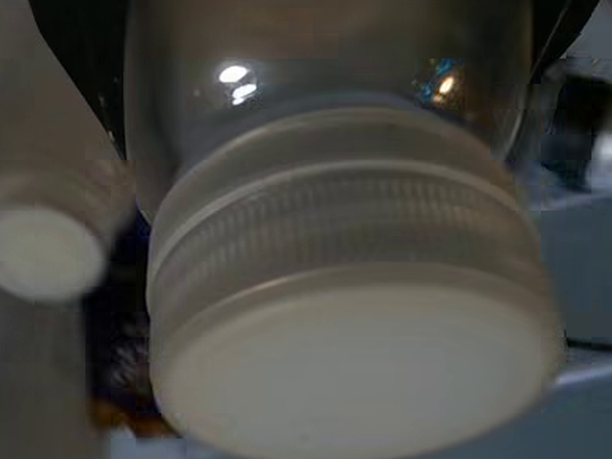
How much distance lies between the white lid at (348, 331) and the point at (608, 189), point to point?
distance from the white lid at (348, 331) to the point at (608, 189) is roughly 32.7 centimetres
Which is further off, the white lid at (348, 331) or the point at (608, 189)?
Of the white lid at (348, 331) and the point at (608, 189), the one sitting further away is the point at (608, 189).
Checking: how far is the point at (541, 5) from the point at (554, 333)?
The point at (554, 333) lies at a distance from the point at (541, 5) of about 3.7 centimetres.
